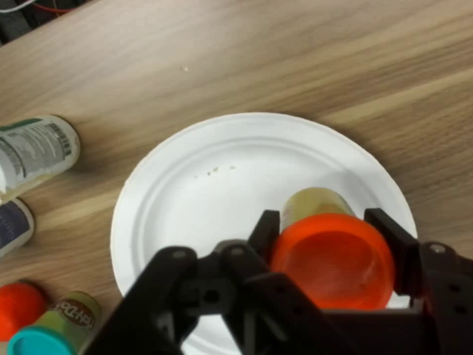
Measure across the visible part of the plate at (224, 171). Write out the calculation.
True size ≈ 19.5 cm
Edges: (113, 217), (380, 164)
Size in the image = √((380 - 113)² + (217 - 164)²) = 272 px
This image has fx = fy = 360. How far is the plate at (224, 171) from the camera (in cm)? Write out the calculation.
Distance = focal length · true size / size in the image = 360 · 19.5 / 272 = 25.8 cm
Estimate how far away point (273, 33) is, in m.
0.226
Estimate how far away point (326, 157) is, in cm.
23.7
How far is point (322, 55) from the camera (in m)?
0.228
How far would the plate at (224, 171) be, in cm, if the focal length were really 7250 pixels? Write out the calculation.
Distance = focal length · true size / size in the image = 7250 · 19.5 / 272 = 519.8 cm
